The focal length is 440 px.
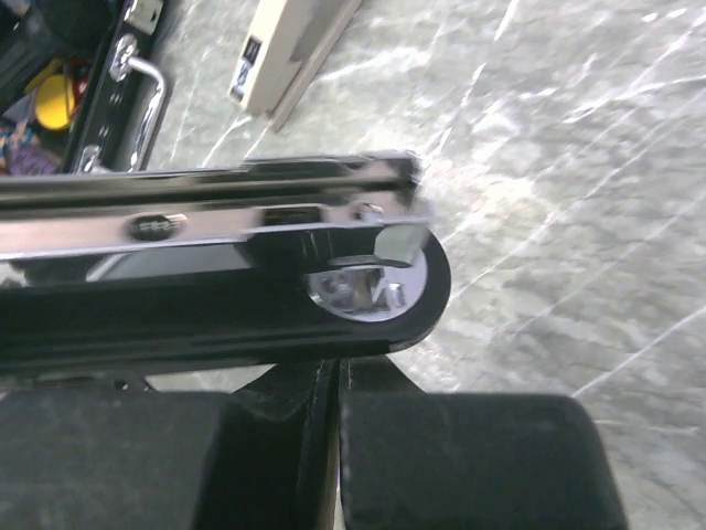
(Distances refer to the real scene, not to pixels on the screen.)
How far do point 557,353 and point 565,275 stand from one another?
40 millimetres

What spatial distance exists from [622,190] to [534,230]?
0.045m

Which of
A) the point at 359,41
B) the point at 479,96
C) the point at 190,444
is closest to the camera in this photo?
the point at 190,444

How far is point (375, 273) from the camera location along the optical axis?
0.089 metres

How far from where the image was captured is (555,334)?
22.2 centimetres

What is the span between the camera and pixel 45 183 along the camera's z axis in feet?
0.265

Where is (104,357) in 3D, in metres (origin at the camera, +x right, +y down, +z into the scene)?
(-0.044, 0.016, 0.074)

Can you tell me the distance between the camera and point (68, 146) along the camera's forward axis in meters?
0.358

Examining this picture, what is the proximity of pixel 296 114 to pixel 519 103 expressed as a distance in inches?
5.94

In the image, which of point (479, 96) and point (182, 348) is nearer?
point (182, 348)

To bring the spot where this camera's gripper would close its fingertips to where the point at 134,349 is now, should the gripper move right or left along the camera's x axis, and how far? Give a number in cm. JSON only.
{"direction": "left", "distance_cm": 3.5}

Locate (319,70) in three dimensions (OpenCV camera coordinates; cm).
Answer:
(-2.9, -13.4, 30.1)

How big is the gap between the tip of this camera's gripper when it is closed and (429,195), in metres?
0.132

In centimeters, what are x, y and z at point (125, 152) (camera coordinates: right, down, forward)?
(-21.1, -9.8, 38.5)

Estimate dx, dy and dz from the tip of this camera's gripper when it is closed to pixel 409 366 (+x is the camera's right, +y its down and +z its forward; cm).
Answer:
(3.4, 4.2, 10.7)

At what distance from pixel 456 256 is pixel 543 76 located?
4.27 inches

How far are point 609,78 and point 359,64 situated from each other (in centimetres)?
15.0

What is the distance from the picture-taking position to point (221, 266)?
82 millimetres

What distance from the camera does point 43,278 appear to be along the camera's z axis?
0.075m

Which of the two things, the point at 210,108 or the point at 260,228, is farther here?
the point at 210,108

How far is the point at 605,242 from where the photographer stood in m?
0.215

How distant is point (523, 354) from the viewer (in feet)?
0.750

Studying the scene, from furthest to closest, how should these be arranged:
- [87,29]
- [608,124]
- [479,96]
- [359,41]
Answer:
[87,29]
[359,41]
[479,96]
[608,124]

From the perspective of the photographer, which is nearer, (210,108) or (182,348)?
(182,348)

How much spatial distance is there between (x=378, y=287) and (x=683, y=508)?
0.206m

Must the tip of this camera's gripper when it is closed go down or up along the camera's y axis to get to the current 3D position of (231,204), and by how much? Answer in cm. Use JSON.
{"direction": "up", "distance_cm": 3.0}

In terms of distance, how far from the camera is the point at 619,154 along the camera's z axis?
0.215 metres
